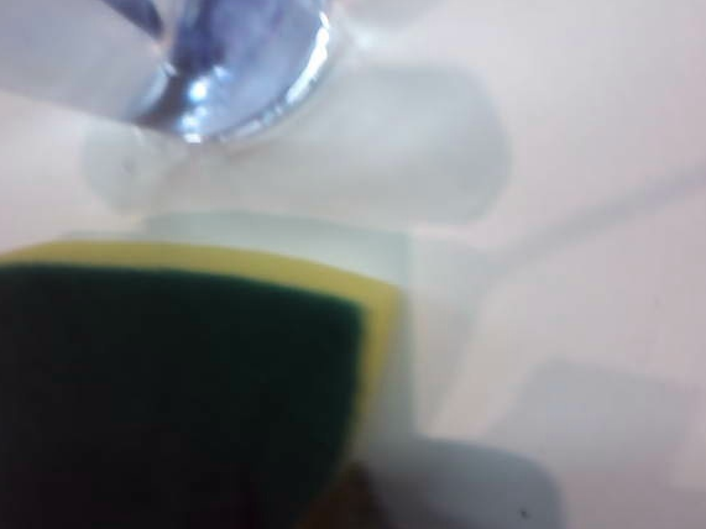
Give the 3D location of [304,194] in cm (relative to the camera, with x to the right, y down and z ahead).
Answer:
(-0.8, -1.1, 9.0)

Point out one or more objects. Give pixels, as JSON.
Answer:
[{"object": "sponge", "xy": [162, 392]}]

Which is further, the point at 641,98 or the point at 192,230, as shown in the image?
the point at 192,230

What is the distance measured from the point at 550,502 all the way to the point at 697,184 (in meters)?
0.04

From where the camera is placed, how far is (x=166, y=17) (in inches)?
3.05

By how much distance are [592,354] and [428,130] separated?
0.04 meters

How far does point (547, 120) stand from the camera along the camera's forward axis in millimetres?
77

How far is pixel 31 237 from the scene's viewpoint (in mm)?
109

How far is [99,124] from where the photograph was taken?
0.10 m

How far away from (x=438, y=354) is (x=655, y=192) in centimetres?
3.7

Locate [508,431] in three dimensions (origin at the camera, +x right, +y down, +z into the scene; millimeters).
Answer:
(22, 23, 78)

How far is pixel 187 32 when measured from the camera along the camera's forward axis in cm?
8.2

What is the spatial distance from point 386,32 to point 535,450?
63mm

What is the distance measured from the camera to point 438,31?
0.08 metres

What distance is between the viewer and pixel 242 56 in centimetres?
9.0

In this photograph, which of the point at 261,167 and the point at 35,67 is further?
the point at 261,167

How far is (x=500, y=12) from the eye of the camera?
78mm
